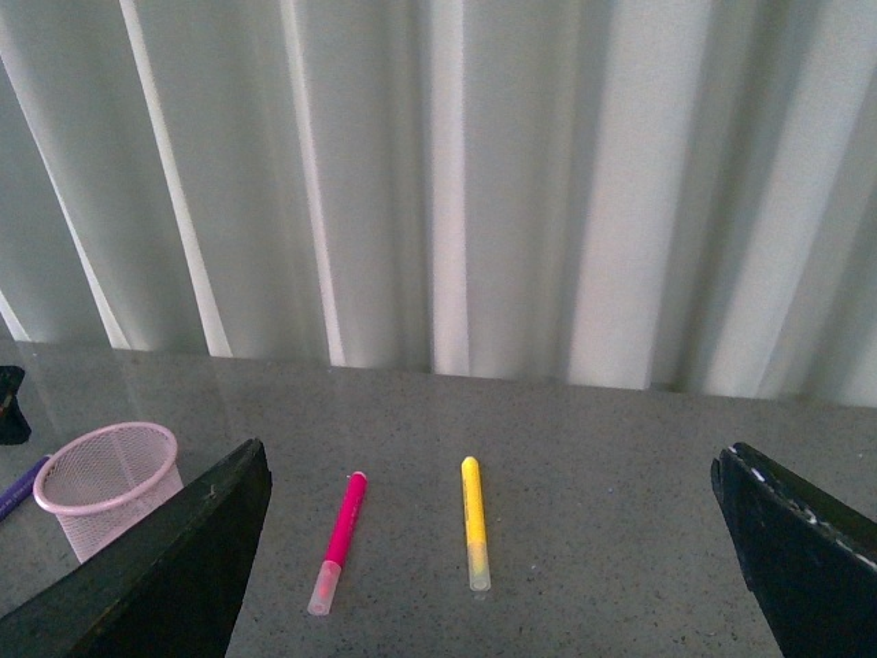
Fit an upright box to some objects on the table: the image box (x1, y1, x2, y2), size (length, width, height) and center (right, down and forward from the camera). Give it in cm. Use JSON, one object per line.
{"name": "yellow marker", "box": [462, 456, 491, 591], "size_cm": [12.0, 1.6, 1.8], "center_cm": [2.9, 15.8, 44.8]}

